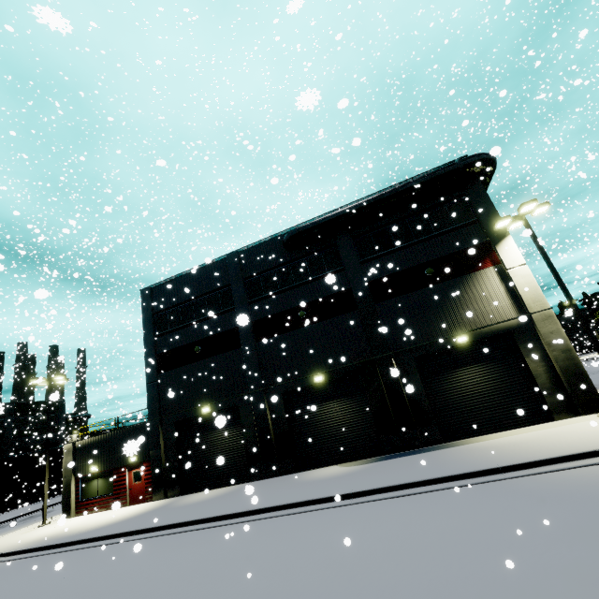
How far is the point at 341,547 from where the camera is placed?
300 inches

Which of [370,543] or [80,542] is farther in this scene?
[80,542]

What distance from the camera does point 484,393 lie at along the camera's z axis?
15250 mm

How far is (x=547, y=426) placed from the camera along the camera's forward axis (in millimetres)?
13195

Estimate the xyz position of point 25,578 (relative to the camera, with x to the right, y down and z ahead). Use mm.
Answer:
(-10390, 10603, 11367)

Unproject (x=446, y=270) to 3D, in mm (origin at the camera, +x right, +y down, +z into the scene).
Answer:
(4626, -925, 9398)

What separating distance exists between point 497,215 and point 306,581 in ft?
60.4

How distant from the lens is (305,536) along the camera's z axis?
8812 millimetres

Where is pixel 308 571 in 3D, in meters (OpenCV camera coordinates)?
(0.21, 6.28, 6.91)

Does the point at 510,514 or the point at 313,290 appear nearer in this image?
the point at 510,514

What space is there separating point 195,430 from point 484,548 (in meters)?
17.9

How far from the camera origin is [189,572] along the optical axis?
8.42 metres

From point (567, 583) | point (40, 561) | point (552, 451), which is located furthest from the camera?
point (40, 561)

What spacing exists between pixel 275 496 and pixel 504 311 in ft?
47.2

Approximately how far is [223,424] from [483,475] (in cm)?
962

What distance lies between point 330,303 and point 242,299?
20.3 ft

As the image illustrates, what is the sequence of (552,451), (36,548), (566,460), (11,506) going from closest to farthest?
(566,460) → (552,451) → (36,548) → (11,506)

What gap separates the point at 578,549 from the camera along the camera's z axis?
5.36 m

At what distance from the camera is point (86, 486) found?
70.2 feet

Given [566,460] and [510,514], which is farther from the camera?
[566,460]

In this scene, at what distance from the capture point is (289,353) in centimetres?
1883

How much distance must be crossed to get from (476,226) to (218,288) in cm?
1706

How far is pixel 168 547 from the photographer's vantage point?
10.9 metres
